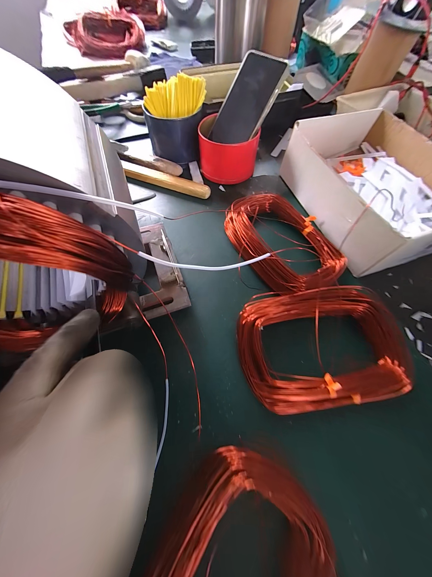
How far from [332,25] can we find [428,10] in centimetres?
24.5

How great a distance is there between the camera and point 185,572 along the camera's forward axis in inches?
5.31

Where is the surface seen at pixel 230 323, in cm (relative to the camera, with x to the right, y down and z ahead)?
(1.8, 4.4, 23.9)

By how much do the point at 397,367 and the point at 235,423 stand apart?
0.17m

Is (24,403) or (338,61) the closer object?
(24,403)

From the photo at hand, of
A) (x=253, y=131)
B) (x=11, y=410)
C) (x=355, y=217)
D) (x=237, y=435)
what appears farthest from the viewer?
(x=253, y=131)

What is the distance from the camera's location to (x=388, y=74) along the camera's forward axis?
423 millimetres

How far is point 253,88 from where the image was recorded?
303mm

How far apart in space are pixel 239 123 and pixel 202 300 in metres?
0.30

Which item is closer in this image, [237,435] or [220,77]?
[237,435]

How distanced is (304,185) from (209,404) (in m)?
0.36

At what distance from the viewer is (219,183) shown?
0.35 metres

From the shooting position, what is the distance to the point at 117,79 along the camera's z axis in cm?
43.4

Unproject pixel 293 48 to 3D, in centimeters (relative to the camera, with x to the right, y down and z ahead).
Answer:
(24.0, -74.2, 58.6)

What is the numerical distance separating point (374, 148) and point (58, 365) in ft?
1.74

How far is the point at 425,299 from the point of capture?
257 mm

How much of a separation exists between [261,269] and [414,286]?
218 millimetres

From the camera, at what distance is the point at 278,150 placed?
406 mm

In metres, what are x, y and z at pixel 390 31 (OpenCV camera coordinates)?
(0.333, -0.490, 0.361)

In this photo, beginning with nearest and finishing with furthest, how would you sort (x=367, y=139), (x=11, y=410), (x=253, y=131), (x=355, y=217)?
(x=11, y=410)
(x=355, y=217)
(x=253, y=131)
(x=367, y=139)

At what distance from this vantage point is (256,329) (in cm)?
21.6

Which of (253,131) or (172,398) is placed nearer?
(172,398)

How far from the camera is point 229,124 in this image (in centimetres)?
32.3
